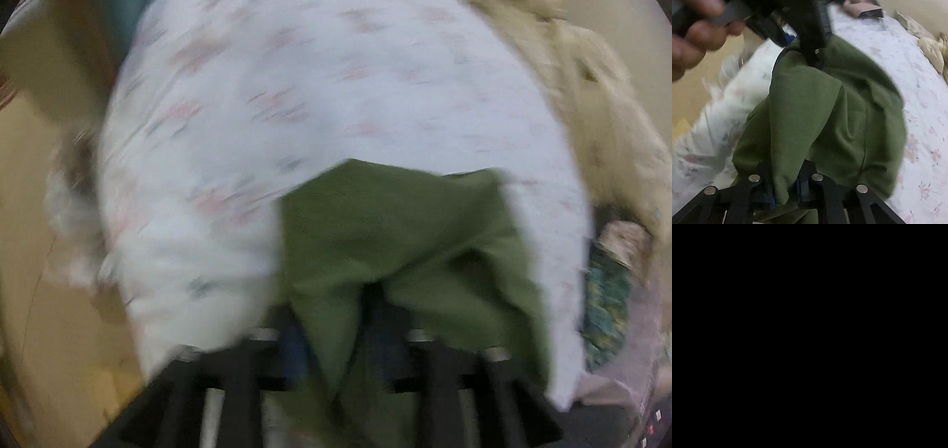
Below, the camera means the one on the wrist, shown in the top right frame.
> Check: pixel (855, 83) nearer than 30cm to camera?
yes
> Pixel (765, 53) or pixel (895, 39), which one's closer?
pixel (765, 53)
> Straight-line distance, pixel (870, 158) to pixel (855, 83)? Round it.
9cm
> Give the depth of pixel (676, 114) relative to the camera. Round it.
56cm
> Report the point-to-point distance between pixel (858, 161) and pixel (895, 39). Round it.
75cm
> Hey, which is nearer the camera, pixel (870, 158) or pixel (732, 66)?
pixel (870, 158)
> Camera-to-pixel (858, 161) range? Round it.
13cm
